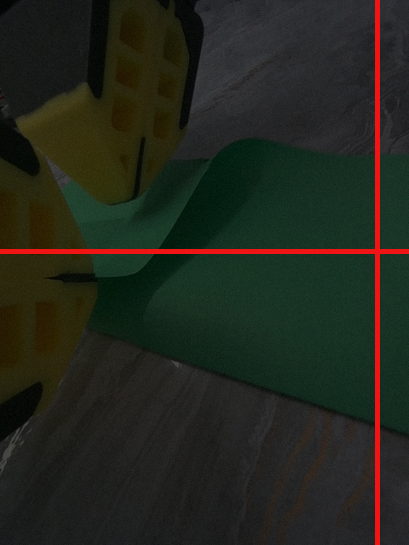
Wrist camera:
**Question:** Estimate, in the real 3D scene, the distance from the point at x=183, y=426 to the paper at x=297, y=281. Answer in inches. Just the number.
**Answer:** 1.8

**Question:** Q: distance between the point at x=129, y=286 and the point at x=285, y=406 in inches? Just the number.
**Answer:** 2.3

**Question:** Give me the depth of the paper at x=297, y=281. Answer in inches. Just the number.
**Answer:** 3.5

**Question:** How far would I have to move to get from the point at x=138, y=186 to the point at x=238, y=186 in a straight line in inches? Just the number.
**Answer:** 1.5

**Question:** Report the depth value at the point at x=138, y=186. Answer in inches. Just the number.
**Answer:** 4.7

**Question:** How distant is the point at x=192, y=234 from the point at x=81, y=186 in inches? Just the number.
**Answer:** 1.7

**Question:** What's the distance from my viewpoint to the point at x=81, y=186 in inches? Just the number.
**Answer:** 4.7

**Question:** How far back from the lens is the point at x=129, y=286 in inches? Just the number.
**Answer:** 4.1

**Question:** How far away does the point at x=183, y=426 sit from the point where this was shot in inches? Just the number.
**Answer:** 2.8

